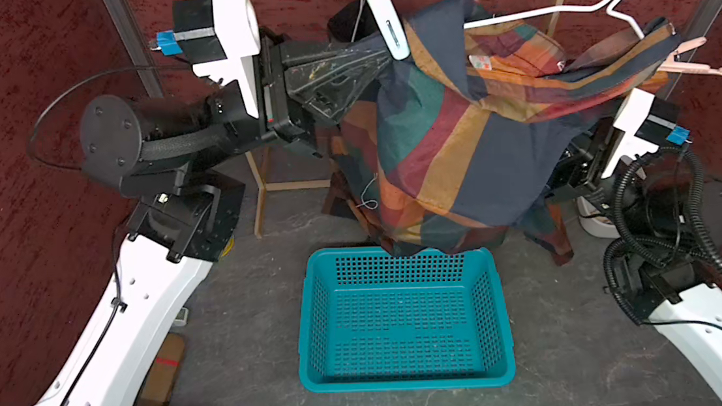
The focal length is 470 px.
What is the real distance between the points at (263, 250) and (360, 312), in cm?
25.9
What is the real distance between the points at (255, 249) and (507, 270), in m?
0.540
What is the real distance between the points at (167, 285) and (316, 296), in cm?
49.5
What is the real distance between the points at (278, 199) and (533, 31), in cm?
82.3
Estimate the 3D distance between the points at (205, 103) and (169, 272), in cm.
14.4
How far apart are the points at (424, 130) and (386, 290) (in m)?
0.628
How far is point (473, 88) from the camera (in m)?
0.376
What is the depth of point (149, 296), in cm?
39.2
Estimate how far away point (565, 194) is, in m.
0.497
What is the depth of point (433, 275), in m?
0.947
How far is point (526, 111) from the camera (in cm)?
41.3
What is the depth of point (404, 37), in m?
0.336
